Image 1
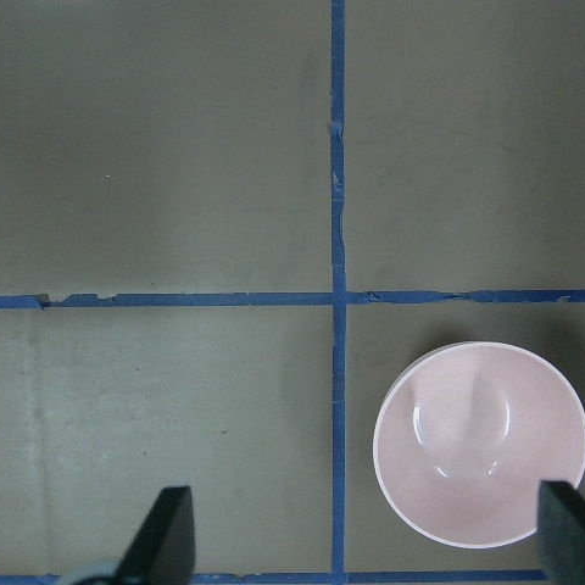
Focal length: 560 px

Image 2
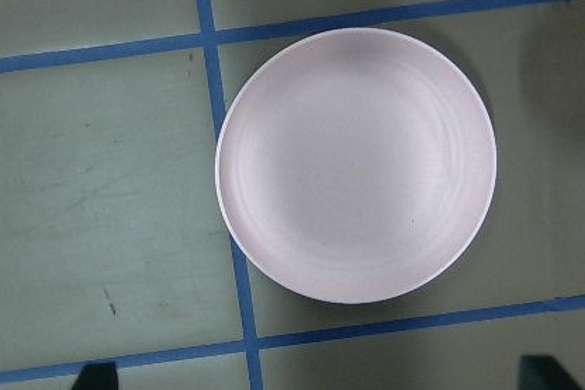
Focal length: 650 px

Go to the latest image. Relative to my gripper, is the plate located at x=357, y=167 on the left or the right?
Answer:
right
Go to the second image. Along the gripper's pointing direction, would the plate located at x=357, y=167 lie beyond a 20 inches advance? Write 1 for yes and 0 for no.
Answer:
0
